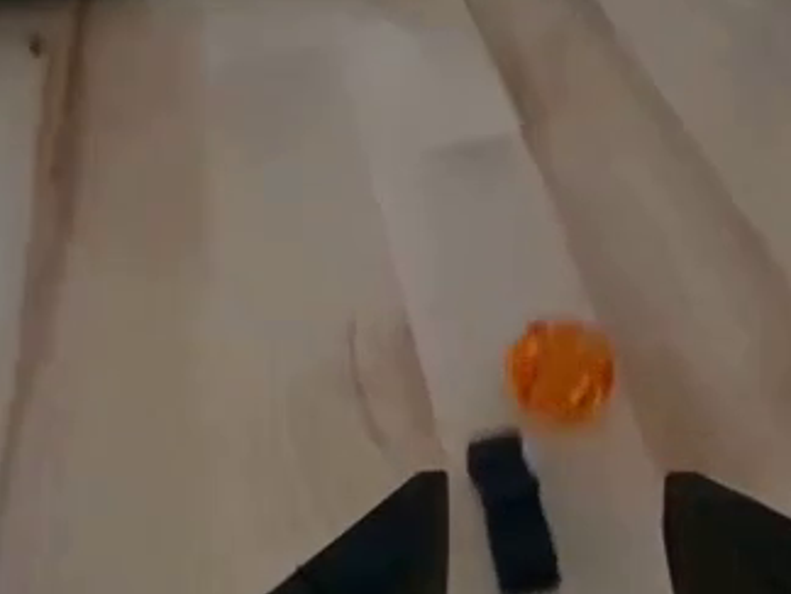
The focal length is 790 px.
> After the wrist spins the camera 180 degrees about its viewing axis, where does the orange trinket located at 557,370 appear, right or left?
Left
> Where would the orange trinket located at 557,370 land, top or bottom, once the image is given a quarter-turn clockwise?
Bottom
